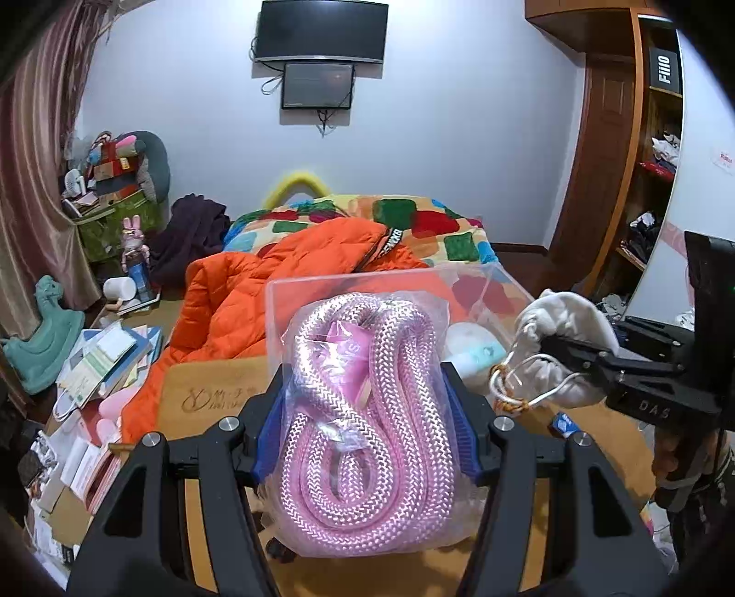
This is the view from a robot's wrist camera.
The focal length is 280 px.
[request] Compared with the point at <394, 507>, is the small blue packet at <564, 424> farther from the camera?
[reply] yes
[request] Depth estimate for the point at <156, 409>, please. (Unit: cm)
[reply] It's roughly 31.1cm from the lens.
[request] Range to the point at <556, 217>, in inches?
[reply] 80.8in.
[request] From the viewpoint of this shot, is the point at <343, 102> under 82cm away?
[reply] no
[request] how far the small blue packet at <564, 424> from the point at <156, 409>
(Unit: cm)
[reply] I'd say 53.1cm.
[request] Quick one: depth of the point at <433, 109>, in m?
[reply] Depth: 1.477m.
